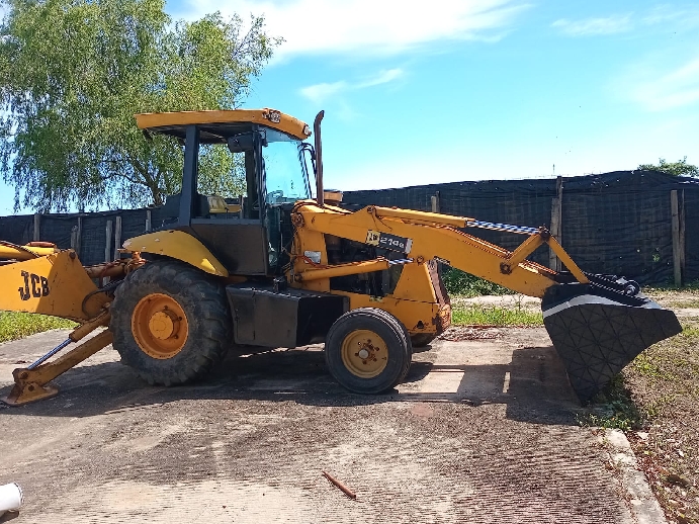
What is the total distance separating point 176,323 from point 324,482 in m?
3.10

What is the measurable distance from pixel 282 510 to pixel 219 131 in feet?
14.2

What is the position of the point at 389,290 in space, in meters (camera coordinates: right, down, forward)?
(0.42, 0.30, 6.74)

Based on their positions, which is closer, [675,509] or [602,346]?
[675,509]

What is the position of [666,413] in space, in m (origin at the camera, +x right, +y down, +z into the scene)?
(2.45, 1.17, 5.01)

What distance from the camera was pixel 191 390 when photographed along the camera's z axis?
21.0 ft

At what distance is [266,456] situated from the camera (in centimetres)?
448

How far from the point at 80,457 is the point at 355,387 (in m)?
2.38

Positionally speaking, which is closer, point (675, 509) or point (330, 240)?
point (675, 509)

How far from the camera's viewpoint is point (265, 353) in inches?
322

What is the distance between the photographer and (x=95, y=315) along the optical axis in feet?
24.0

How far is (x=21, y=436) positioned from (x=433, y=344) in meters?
4.77

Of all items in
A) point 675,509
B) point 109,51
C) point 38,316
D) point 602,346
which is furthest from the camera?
point 109,51

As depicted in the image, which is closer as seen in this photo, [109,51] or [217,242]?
[217,242]

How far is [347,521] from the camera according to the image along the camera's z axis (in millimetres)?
3497

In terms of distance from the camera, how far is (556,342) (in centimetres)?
526

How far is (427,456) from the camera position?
4.32m

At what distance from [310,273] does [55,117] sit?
14.9 meters

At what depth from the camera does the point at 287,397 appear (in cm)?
602

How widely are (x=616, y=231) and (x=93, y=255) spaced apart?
43.0ft

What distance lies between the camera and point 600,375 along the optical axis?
17.0 feet

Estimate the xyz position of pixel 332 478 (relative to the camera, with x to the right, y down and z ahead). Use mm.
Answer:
(-107, 1347, 4019)

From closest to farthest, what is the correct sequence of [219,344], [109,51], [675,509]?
[675,509], [219,344], [109,51]
